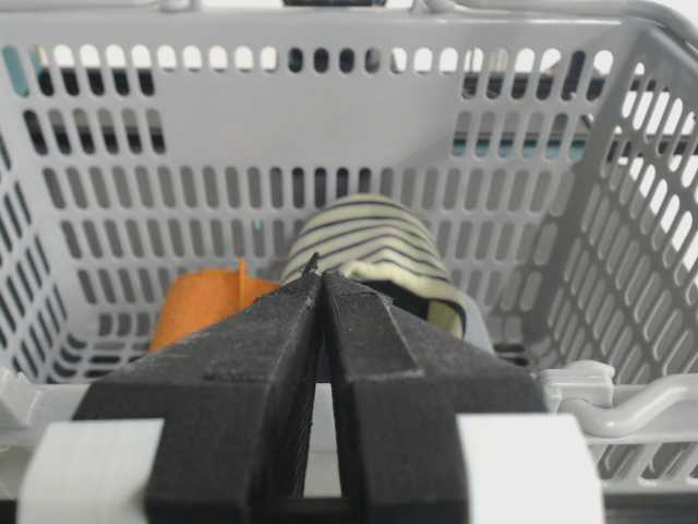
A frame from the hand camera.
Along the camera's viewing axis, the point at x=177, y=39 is 35.7 cm out.
